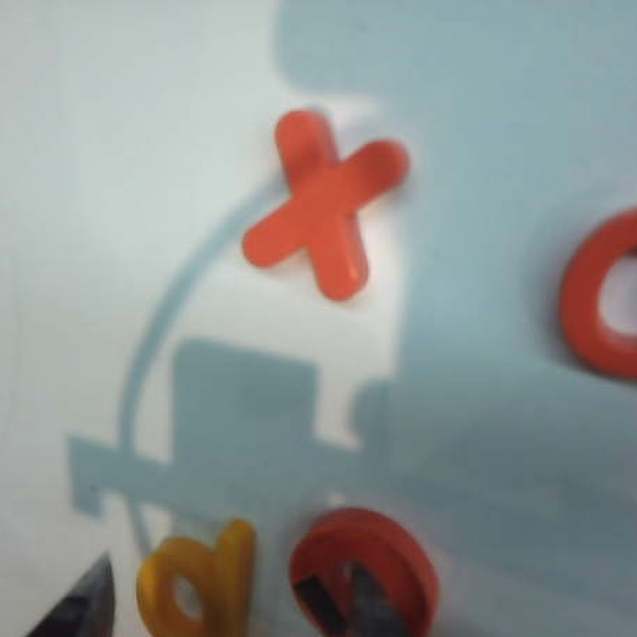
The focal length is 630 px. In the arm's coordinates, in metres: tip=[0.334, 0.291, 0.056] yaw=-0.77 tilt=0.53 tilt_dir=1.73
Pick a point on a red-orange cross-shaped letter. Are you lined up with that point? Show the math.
Red-orange cross-shaped letter: pixel (324, 204)
Spot straight below the gripper: (286, 514)
Offset right in the picture ≈ 0.008 m
Offset up in the picture ≈ 0.055 m
Picture right, in the arm's axes = (cos(yaw), sin(yaw)) = (cos(-0.77), sin(-0.77)) = (0.718, -0.696)
Picture up, in the arm's axes = (-sin(yaw), cos(yaw)) = (0.696, 0.718)
Move = offset right * picture right + offset up * picture up = 0.008 * (0.718, -0.696) + 0.055 * (0.696, 0.718) = (0.044, 0.034) m
Target = tip + move = (0.334, 0.291) + (0.044, 0.034) = (0.378, 0.325) m
Length of the move = sqrt(0.044^2 + 0.034^2) = 0.056 m
Lined up (within 0.02 m)? 0.056 >= 0.02, so no
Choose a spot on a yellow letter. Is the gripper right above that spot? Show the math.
Yellow letter: pixel (199, 590)
Spot straight below the gripper: (286, 514)
Offset right in the picture ≈ -0.017 m
Offset up in the picture ≈ -0.019 m
Picture right, in the arm's axes = (cos(yaw), sin(yaw)) = (cos(-0.77), sin(-0.77)) = (0.718, -0.696)
Picture up, in the arm's axes = (-sin(yaw), cos(yaw)) = (0.696, 0.718)
Move = offset right * picture right + offset up * picture up = -0.017 * (0.718, -0.696) + (-0.019) * (0.696, 0.718) = (-0.025, -0.002) m
Target = tip + move = (0.334, 0.291) + (-0.025, -0.002) = (0.309, 0.289) m
Length of the move = sqrt((-0.025)^2 + (-0.002)^2) = 0.025 m
Lined up (within 0.02 m)? 0.025 >= 0.02, so no
